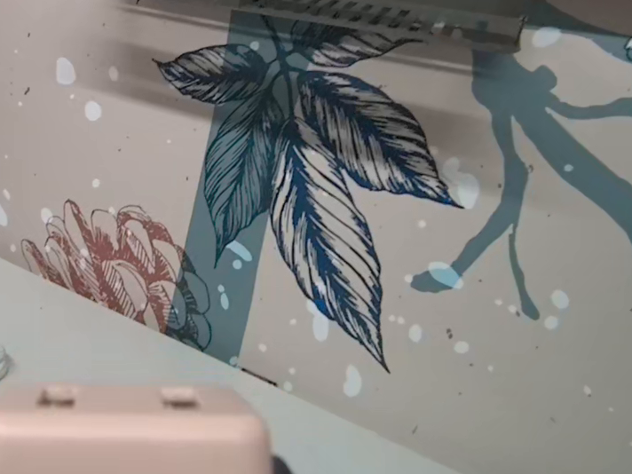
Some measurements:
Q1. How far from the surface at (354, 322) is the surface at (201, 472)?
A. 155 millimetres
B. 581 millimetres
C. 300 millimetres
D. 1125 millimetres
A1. B

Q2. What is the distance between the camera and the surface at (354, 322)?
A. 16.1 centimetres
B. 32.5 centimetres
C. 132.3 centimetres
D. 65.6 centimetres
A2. D

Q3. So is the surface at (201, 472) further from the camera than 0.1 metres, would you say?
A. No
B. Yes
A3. A

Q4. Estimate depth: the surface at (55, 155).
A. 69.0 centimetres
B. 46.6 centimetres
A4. A

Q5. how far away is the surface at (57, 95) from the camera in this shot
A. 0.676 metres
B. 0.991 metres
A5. A

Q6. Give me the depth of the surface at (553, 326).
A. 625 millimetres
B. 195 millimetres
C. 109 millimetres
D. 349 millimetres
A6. A

